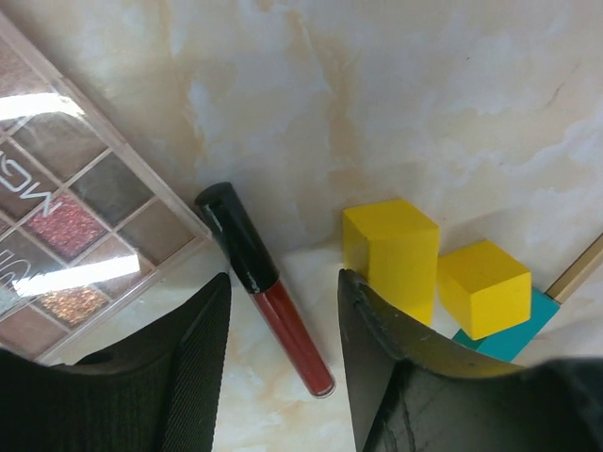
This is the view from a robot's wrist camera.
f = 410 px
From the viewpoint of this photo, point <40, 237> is 12 centimetres away.
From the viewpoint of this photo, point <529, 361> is 22 centimetres away.
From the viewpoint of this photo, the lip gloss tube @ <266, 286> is 14 centimetres away.
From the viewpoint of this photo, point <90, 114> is 11 centimetres away.
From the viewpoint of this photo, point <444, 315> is 19 centimetres away.
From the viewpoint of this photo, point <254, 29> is 12 centimetres away.
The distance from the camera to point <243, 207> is 13 centimetres.
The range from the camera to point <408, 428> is 7 centimetres.
